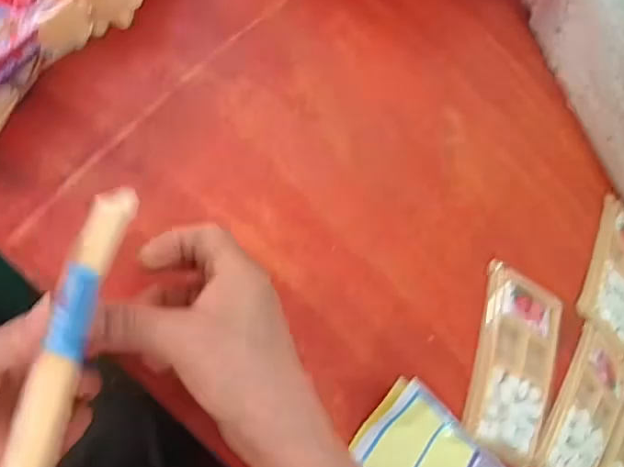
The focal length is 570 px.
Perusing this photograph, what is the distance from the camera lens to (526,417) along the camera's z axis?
0.40 metres

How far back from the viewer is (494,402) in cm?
38.9

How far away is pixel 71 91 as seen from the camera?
0.35 m

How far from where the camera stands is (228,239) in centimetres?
27.8

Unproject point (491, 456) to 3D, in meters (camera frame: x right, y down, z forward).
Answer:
(0.143, 0.147, 0.382)

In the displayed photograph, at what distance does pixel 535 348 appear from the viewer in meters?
0.42

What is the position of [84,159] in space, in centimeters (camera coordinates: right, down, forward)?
(-13.9, -5.0, 33.6)

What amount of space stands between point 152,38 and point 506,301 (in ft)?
1.03

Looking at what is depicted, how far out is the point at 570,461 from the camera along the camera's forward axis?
40.8 cm

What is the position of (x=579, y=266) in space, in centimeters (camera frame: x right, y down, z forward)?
(24.8, 1.1, 47.2)

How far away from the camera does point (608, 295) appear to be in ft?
1.55

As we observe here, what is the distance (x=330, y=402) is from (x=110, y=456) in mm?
159

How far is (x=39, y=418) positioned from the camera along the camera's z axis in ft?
0.61

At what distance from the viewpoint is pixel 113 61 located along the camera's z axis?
1.191 ft
